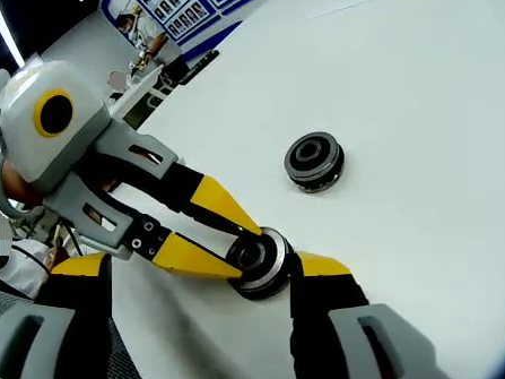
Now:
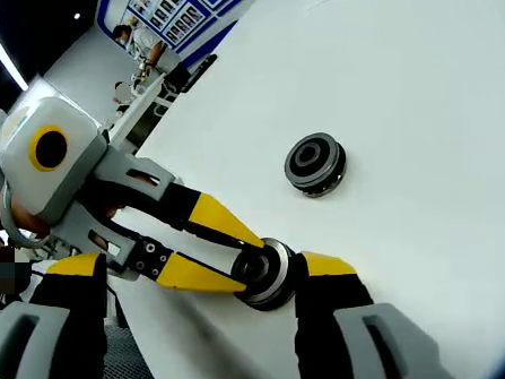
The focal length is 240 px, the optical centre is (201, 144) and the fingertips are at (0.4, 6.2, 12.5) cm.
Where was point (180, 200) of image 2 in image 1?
[182, 181]
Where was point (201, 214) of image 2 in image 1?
[203, 196]
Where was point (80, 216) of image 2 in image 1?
[76, 188]
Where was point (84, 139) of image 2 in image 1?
[90, 108]
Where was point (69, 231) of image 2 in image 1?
[62, 202]
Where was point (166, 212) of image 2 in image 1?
[166, 191]
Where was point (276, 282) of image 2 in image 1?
[271, 270]
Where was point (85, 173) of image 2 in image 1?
[86, 144]
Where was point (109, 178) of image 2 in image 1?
[110, 151]
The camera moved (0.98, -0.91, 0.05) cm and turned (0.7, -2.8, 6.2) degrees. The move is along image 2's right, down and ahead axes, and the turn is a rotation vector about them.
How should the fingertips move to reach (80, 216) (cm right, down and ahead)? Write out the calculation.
In image 1: (76, 188)
Lens distortion: too large to triangulate
Depth by eye ≈ 13.9 cm
Right of the camera ≈ -8.0 cm
Down from the camera ≈ 4.8 cm
Offset = (right, down, depth) − fingertips = (-8.0, 4.8, 13.9) − (0.4, 6.2, 12.5) = (-8.4, -1.4, 1.4) cm
If I closed now, would that point be between the fingertips? no
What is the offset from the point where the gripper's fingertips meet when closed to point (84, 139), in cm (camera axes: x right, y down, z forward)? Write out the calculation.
In image 1: (90, 108)
Lens distortion: too large to triangulate
Depth by eye ≈ 13.7 cm
Right of the camera ≈ -7.3 cm
Down from the camera ≈ -0.3 cm
Offset = (right, down, depth) − fingertips = (-7.3, -0.3, 13.7) − (0.4, 6.2, 12.5) = (-7.7, -6.5, 1.2) cm
If I closed now, would that point be between the fingertips? no
